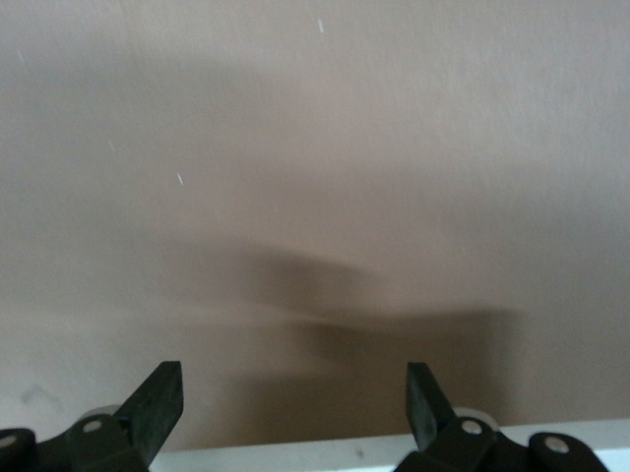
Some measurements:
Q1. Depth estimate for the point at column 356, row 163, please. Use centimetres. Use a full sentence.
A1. From where the picture was taken, the point at column 356, row 163 is about 18.0 centimetres away.

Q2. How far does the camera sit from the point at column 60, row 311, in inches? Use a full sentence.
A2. The estimated depth of the point at column 60, row 311 from the camera is 8.5 inches.

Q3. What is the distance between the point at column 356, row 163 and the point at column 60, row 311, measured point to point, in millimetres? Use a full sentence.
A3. The actual distance between the point at column 356, row 163 and the point at column 60, row 311 is close to 187 millimetres.

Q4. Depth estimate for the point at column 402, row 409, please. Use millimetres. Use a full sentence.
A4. The range from the camera to the point at column 402, row 409 is 236 millimetres.

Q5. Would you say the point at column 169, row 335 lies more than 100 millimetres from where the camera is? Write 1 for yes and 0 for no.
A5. 1

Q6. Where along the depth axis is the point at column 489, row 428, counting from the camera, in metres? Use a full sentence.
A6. The camera sees the point at column 489, row 428 at a depth of 0.105 metres.

